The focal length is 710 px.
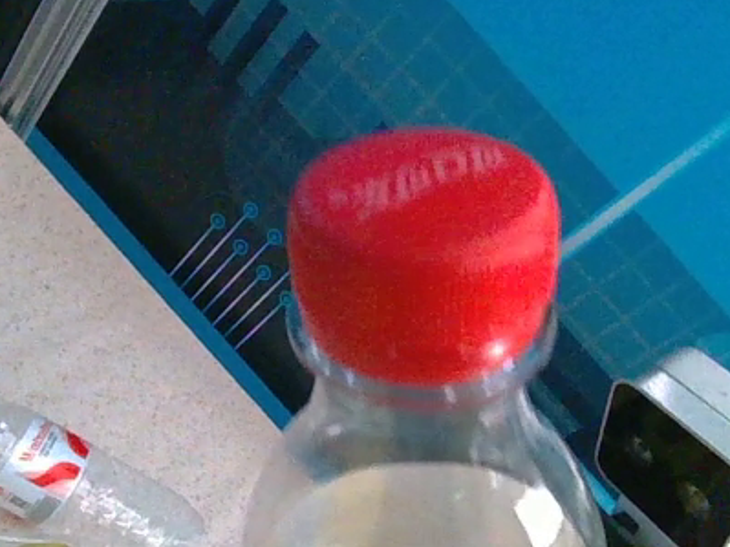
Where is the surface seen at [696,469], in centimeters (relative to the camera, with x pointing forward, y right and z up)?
(17.0, 7.9, -4.7)

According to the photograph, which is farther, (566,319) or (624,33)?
(566,319)

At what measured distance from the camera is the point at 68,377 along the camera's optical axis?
0.606 meters

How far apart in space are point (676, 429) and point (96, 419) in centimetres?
53.4

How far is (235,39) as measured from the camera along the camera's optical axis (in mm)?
682

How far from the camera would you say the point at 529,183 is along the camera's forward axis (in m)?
0.082

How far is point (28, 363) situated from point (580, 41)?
0.523 m

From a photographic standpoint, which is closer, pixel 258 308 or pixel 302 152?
pixel 302 152

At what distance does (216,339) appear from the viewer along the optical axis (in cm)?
78.6

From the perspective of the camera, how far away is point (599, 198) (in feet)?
1.999

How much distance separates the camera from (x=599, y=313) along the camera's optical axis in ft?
2.093

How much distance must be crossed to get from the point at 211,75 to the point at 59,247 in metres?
0.227

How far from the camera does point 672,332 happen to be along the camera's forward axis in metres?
0.620

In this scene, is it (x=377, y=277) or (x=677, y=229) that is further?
(x=677, y=229)

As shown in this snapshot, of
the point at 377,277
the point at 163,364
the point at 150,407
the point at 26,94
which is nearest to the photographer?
the point at 377,277

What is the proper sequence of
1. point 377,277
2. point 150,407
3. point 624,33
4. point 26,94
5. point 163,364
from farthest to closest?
point 26,94 > point 163,364 > point 150,407 > point 624,33 > point 377,277

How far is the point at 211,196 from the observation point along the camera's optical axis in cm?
74.6

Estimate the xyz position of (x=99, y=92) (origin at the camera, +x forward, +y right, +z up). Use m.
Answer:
(0.756, -0.283, 0.192)

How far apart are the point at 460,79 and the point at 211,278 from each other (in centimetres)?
34.0

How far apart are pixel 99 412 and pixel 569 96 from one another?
1.568ft

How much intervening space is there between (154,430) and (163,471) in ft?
0.133

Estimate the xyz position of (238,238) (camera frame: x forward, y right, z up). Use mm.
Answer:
(749, -134, 36)

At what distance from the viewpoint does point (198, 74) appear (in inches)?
27.84
